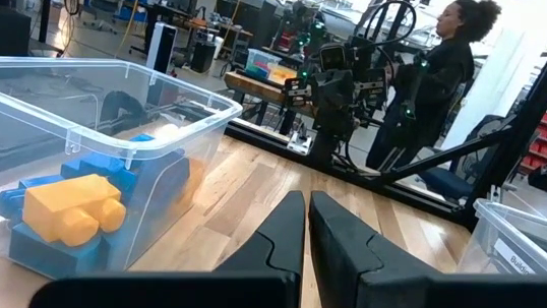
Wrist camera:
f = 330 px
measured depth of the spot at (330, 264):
0.08 m
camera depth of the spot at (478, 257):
0.37 m
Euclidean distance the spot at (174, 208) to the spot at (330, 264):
0.34 m
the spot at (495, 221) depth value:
0.34 m
